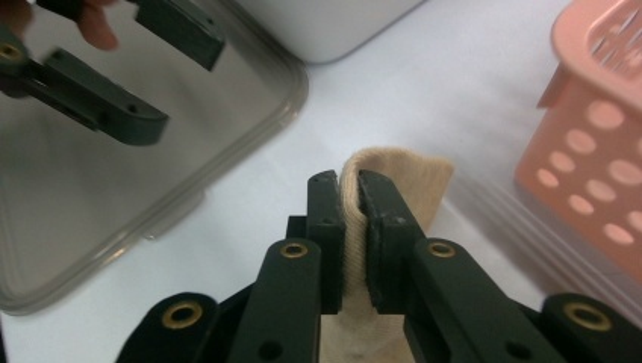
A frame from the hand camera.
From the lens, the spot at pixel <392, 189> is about 94mm away.
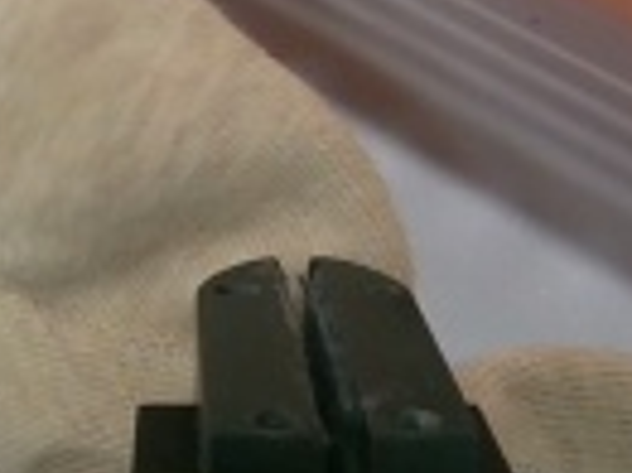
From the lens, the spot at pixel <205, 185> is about 106mm away.
